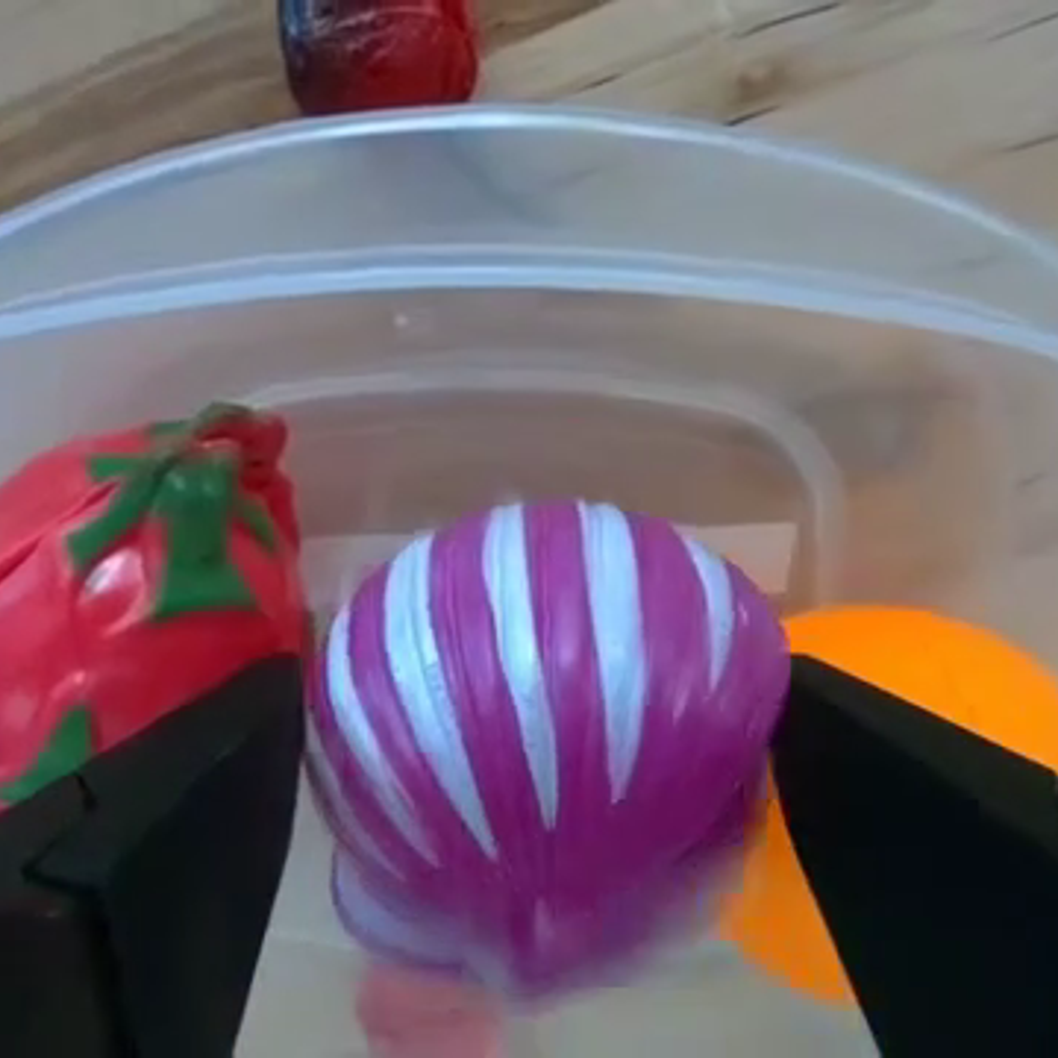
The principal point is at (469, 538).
Estimate where the purple-and-white striped onion is relative to the camera in 3D, returning x, y, z in centimeters with axes x right, y down, z forward. (0.6, 1.7, 8.3)
